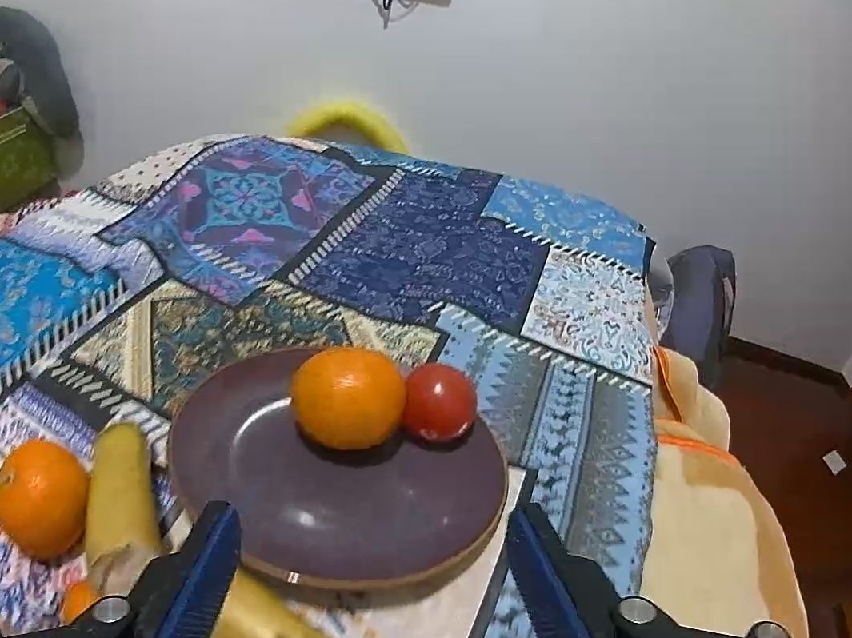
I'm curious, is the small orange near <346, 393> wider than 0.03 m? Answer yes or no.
Yes

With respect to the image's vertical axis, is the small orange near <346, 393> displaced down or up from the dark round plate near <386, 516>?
Up

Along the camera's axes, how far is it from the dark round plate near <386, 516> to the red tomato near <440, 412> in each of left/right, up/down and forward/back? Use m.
Right by 0.032 m, then up by 0.055 m, then forward by 0.030 m

